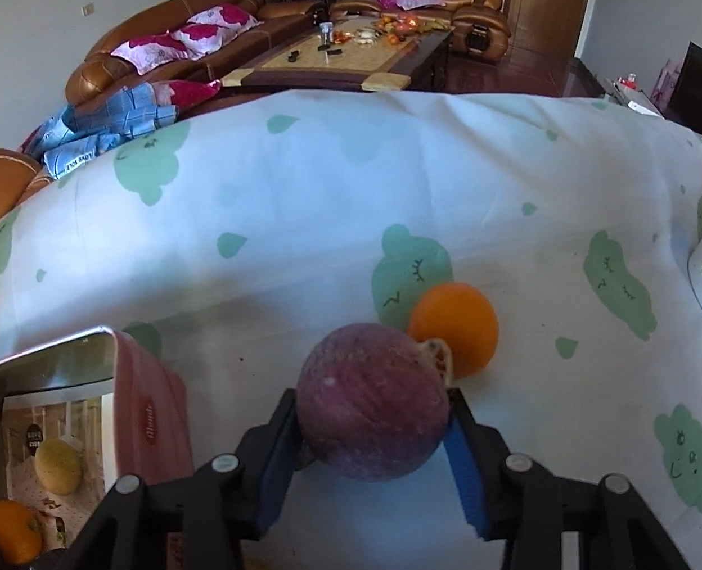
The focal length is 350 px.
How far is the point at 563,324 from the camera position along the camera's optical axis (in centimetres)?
14.9

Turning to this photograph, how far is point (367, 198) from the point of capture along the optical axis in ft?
0.52

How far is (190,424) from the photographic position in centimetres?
13.2

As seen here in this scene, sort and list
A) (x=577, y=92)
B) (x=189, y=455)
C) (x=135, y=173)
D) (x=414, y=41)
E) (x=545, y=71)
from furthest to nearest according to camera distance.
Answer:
(x=545, y=71)
(x=577, y=92)
(x=414, y=41)
(x=135, y=173)
(x=189, y=455)

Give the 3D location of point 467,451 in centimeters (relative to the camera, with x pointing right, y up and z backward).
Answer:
(3.0, -4.3, -7.8)

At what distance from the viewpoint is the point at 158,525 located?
57 mm

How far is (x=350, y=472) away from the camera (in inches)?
3.44

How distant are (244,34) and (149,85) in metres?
1.41

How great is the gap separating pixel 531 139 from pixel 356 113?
0.10 metres

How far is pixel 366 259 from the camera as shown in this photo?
0.539 feet

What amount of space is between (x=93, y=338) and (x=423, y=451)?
0.14 meters

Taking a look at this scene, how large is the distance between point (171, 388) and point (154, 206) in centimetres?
8.8

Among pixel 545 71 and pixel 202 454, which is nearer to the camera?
pixel 202 454

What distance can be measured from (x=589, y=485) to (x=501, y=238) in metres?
0.13

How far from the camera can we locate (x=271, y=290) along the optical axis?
159 millimetres

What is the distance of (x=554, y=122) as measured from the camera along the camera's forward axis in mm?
163

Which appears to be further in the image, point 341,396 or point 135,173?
point 135,173

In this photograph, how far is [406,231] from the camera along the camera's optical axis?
165mm

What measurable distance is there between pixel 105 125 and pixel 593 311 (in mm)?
1348

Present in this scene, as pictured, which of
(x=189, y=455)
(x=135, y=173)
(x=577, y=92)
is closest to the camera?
(x=189, y=455)

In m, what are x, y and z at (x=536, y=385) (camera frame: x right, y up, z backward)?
(0.082, -0.044, -0.132)

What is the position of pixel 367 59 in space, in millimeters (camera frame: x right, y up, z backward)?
(52, 921, -1186)

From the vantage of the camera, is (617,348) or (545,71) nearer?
(617,348)
